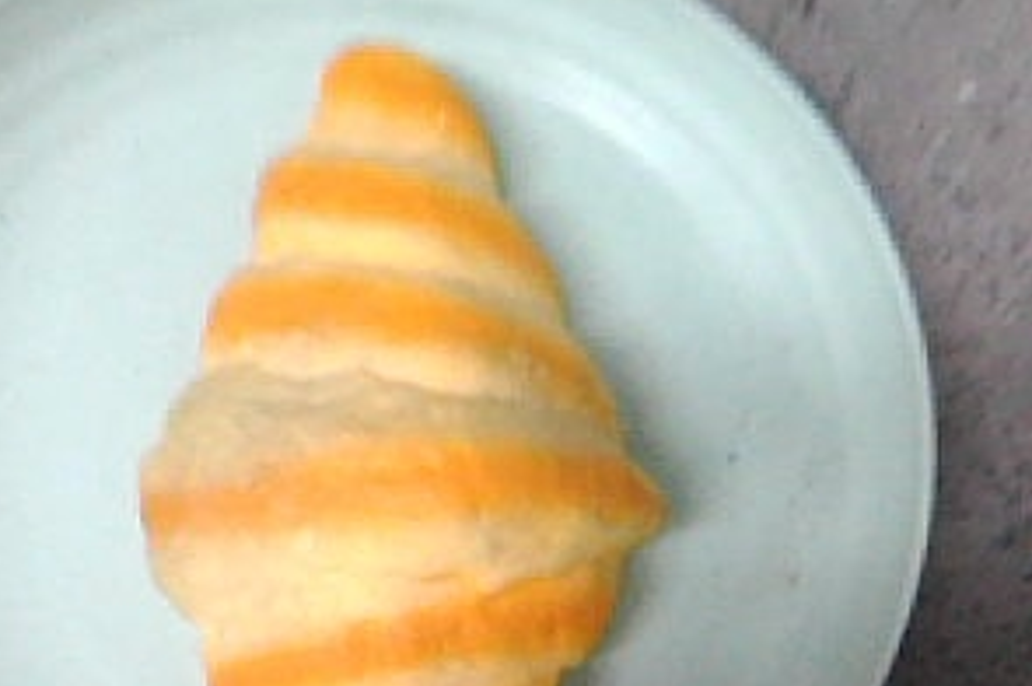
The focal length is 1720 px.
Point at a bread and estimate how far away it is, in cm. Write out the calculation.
Pixel: (397, 498)
Opposite edges: (171, 597), (605, 386)
Size in pixels = √((605 - 171)² + (597 - 386)²) = 483 px
Physical size ≈ 7.9 cm
Distance = focal length × physical size / size in pixels = 1720 × 7.9 / 483 = 28.1 cm
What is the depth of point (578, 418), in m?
0.283
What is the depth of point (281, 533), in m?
0.261
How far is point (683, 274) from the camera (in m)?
0.320
